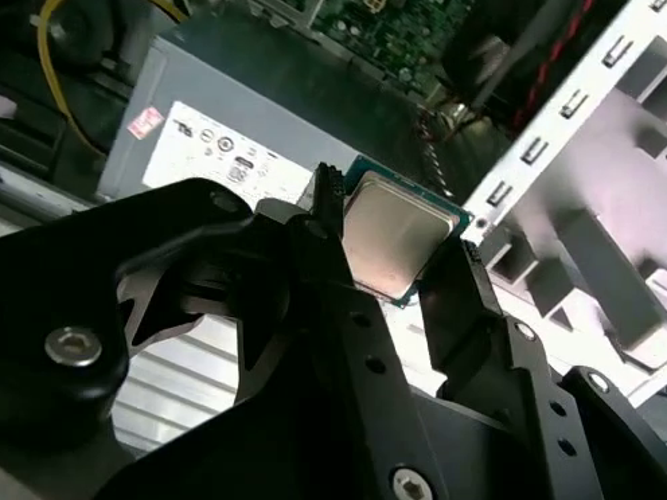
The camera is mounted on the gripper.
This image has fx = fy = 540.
Of the spot at pixel [272, 317] and the spot at pixel [426, 295], the camera is farther from the spot at pixel [426, 295].
Depth-wise, the spot at pixel [666, 296] exceeds the silver square cpu at [393, 223] by 11.4 inches.
In the depth comparison of the spot at pixel [647, 385] and the spot at pixel [237, 467], the closer one is the spot at pixel [237, 467].
The estimated depth of the spot at pixel [27, 421] from the camera is 2.4 inches.
The estimated depth of the spot at pixel [315, 43] from the camera is 13.5 inches.
The distance of the spot at pixel [666, 296] from the silver square cpu at [393, 223] is about 15.6 inches.
